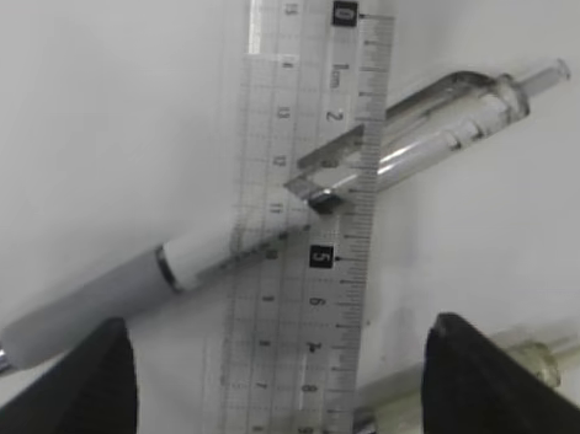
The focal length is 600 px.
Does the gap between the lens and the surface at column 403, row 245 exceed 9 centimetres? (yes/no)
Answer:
Yes.
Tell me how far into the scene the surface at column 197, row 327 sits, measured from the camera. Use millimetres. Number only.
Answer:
141
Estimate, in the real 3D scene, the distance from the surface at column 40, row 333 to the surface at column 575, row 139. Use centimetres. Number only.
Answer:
12.6
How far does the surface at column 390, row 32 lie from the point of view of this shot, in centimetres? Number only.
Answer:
13.2
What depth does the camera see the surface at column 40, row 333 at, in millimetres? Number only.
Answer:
130
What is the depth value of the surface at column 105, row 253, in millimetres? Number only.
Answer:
137
